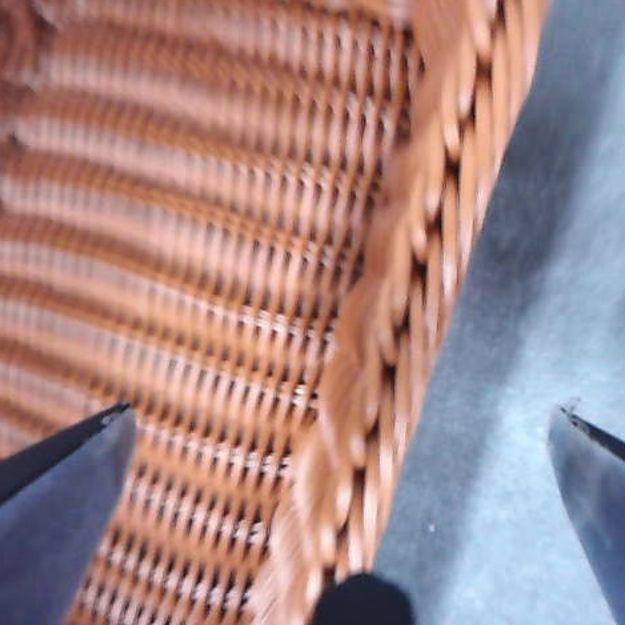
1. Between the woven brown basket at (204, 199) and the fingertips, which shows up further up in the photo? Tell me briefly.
In the photo, the woven brown basket at (204, 199) appears further up.
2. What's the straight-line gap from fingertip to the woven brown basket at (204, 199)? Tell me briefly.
Measured at the fingertips, my distance to the woven brown basket at (204, 199) is 95 millimetres.
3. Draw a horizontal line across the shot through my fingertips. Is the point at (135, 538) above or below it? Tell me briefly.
The point at (135, 538) appears below the fingertips in the shot.
